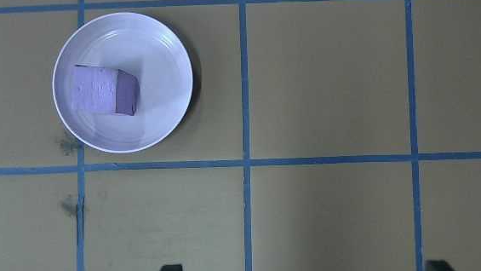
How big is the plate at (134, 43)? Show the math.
True size ≈ 19.9 cm
Edges: (122, 13), (122, 152)
Apparent size = 152 − 13 = 139 px
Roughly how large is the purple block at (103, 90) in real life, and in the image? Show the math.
True size ≈ 8.1 cm
Edges: (73, 88), (135, 93)
Apparent size = √((135 − 73)² + (93 − 88)²) = 62 px
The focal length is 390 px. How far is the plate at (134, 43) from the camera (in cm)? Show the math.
Distance = focal length × true size ÷ apparent size = 390 × 19.9 ÷ 139 = 55.8 cm
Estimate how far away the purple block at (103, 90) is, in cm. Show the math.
Distance = focal length × true size ÷ apparent size = 390 × 8.1 ÷ 62 = 51.0 cm
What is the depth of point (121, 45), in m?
0.577
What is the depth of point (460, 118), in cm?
56.3
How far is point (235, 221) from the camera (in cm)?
56.1
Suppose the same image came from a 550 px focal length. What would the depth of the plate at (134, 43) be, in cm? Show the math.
Distance = focal length × true size ÷ apparent size = 550 × 19.9 ÷ 139 = 78.7 cm
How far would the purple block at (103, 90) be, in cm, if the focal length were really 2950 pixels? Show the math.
Distance = focal length × true size ÷ apparent size = 2950 × 8.1 ÷ 62 = 385.4 cm
